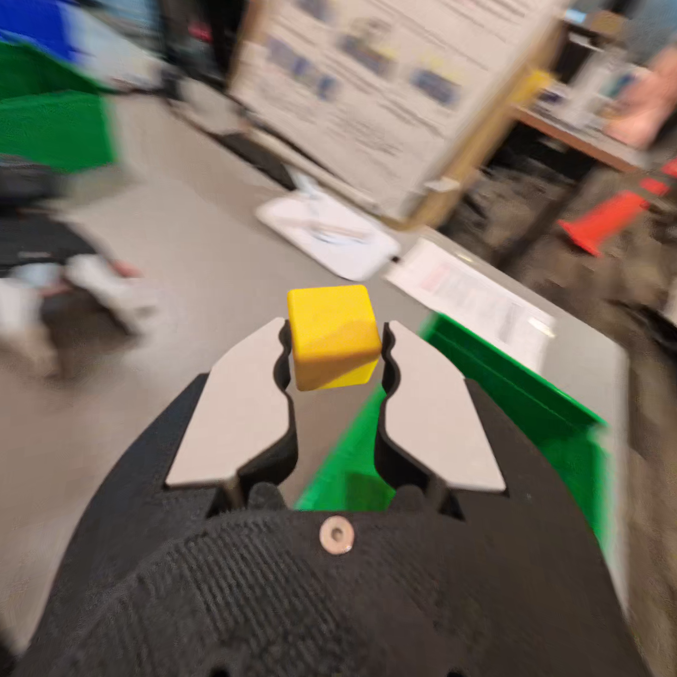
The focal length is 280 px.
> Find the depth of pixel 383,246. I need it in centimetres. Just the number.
54.3
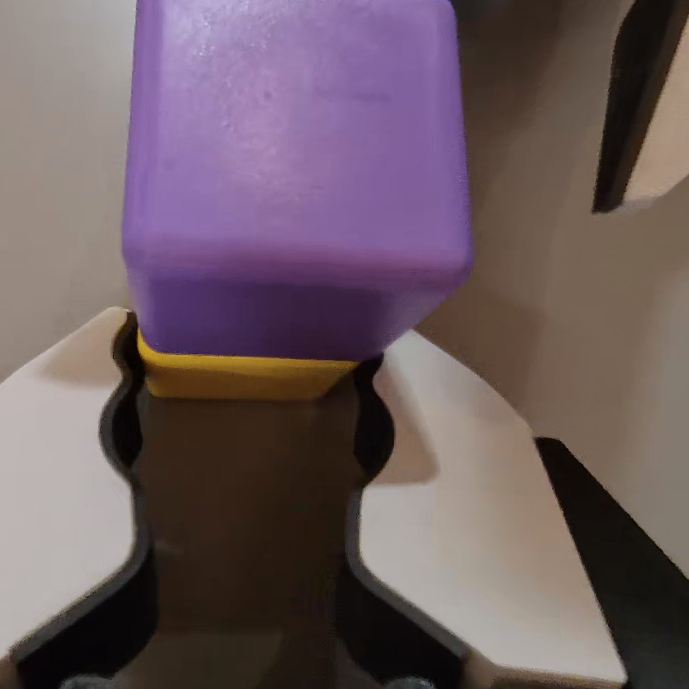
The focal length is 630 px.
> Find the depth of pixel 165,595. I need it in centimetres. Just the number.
13.3
